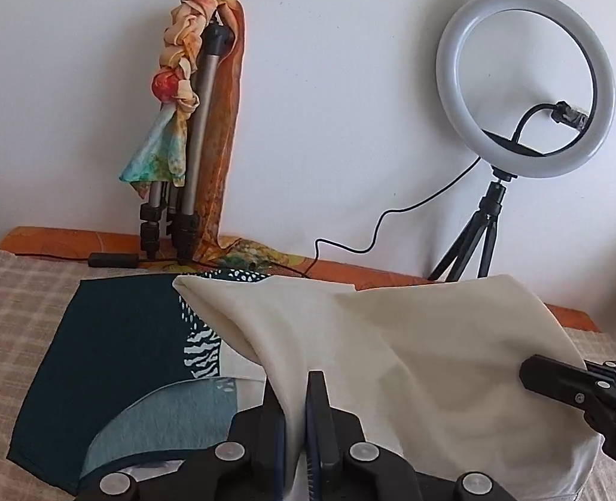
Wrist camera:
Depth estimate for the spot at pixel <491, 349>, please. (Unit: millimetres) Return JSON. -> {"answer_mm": 167}
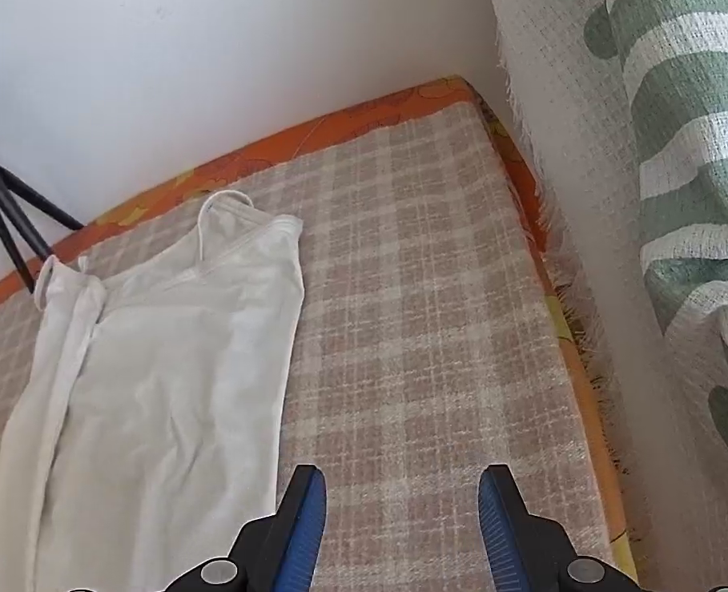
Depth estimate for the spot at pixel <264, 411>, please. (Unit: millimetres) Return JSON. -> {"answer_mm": 268}
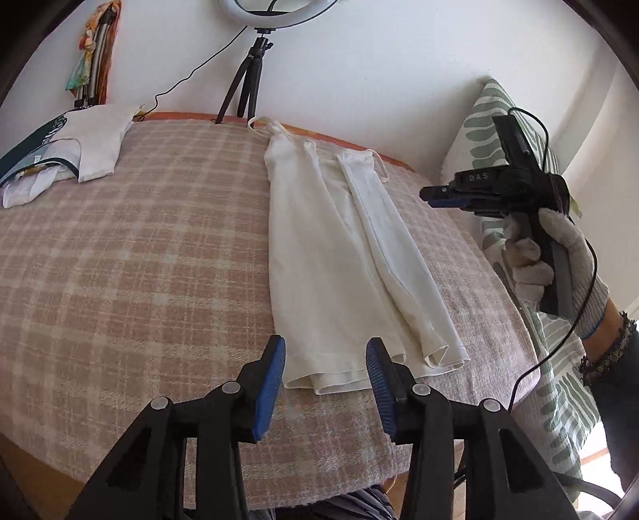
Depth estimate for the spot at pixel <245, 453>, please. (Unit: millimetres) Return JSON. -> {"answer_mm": 116}
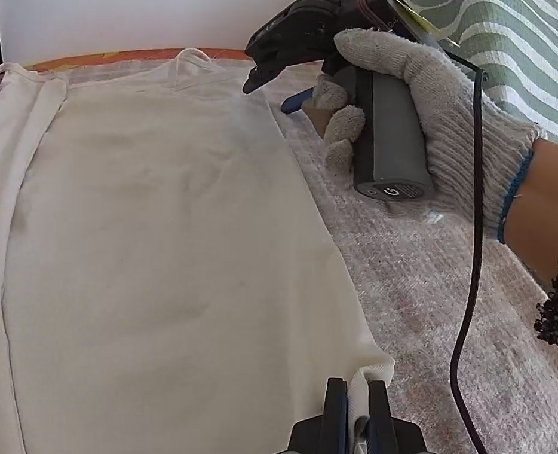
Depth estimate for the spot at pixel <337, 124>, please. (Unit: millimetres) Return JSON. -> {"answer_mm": 189}
